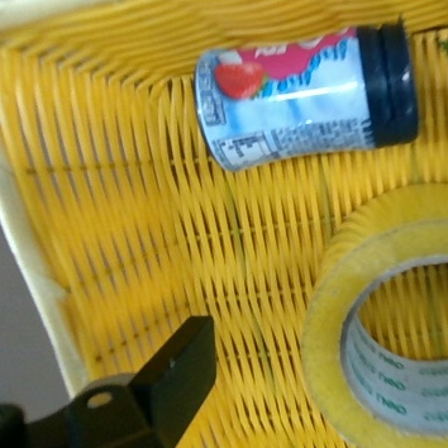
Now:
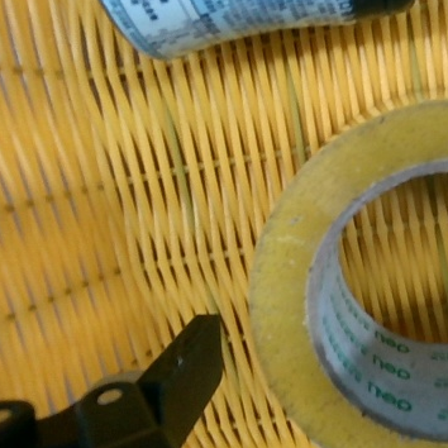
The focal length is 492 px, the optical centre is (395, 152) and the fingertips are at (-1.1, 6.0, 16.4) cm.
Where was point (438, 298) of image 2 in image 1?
[425, 328]
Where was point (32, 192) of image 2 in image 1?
[133, 252]
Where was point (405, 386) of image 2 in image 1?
[401, 395]
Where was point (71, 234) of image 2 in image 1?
[157, 280]
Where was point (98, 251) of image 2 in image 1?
[174, 291]
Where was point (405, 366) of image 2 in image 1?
[401, 380]
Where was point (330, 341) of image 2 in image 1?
[352, 366]
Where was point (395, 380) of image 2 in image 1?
[394, 390]
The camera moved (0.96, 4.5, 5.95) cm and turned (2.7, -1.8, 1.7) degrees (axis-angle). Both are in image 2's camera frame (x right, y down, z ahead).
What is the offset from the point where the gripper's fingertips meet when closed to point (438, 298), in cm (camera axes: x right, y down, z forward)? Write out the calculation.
In image 1: (425, 328)
Lens distortion: small
Without the rotation = (425, 328) rotated by (-2.7, 1.8, -1.7) degrees = (447, 354)
Disparity in y = 354 - 298 = 56 px
Pixels from centre = 354 - 152 = 202 px
Depth = (focal length · move down - pixels from centre · move ahead) / disparity = (492 · 4.5 - 202 · 5.95) / 56 = (2214 - 1201.9) / 56 = 1012.1 / 56 = 18.1 cm
Right of the camera = (x - centre x) · depth / focal length = (438 - 395) · 18.1 / 492 = 1.6 cm
Down from the camera = (y - centre y) · depth / focal length = (298 - 152) · 18.1 / 492 = 5.4 cm
Offset = (right, down, depth) - fingertips = (1.6, 5.4, 18.1) - (-1.1, 6.0, 16.4) = (2.7, -0.6, 1.7) cm
Between the fingers? no
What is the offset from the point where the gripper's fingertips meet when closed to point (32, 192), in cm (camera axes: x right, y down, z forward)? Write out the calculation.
In image 1: (133, 252)
Lens distortion: small
Without the rotation = (133, 252) rotated by (-2.7, 1.8, -1.7) degrees = (153, 282)
Disparity in x = 153 - 32 = 121 px
Pixels from centre = 153 - 395 = -242 px
Depth = (focal length · move right - pixels from centre · move ahead) / disparity = (492 · 0.96 - (-242) · 5.95) / 121 = (472.32 - (-1439.9)) / 121 = 1912.22 / 121 = 15.8 cm
Right of the camera = (x - centre x) · depth / focal length = (32 - 395) · 15.8 / 492 = -11.7 cm
Down from the camera = (y - centre y) · depth / focal length = (192 - 152) · 15.8 / 492 = 1.3 cm
Offset = (right, down, depth) - fingertips = (-11.7, 1.3, 15.8) - (-1.1, 6.0, 16.4) = (-10.6, -4.7, -0.6) cm
Between the fingers? no
